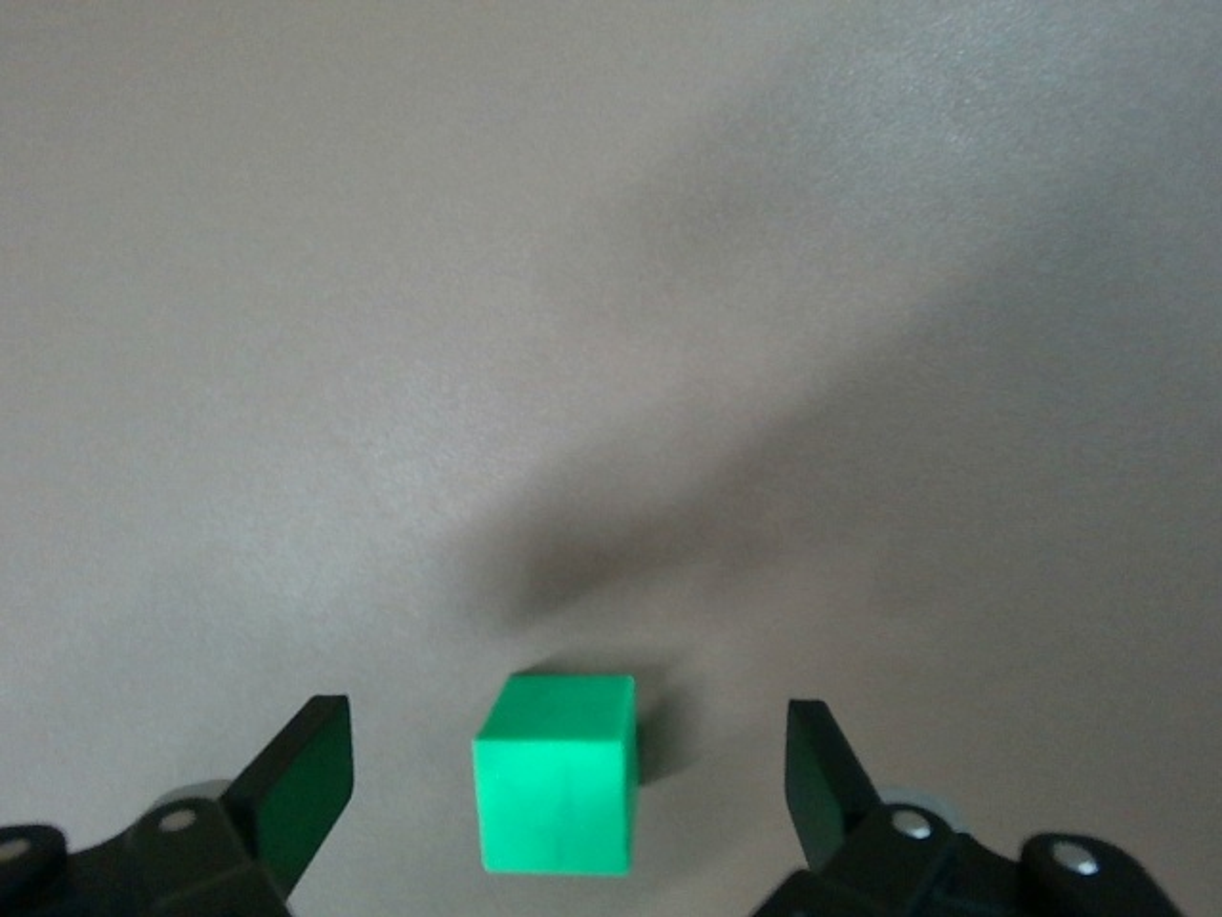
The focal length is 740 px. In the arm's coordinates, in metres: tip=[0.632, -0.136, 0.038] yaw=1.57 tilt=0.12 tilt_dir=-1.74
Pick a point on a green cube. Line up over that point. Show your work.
Green cube: at (554, 749)
Where the gripper would land: (589, 699)
Error right in the picture ≈ -0.007 m
Error up in the picture ≈ -0.007 m
Picture right, in the arm's axes = (cos(yaw), sin(yaw)) = (cos(1.57), sin(1.57)) = (0.001, 1.000)
Picture up, in the arm's axes = (-sin(yaw), cos(yaw)) = (-1.000, 0.001)
Move = error right * picture right + error up * picture up = -0.007 * (0.001, 1.000) + (-0.007) * (-1.000, 0.001) = (0.007, -0.007) m
Target = tip + move = (0.632, -0.136) + (0.007, -0.007) = (0.639, -0.143) m
Distance to move = sqrt(0.007^2 + (-0.007)^2) = 0.010 m
Lined up already (within 0.02 m)? 0.010 < 0.02, so yes
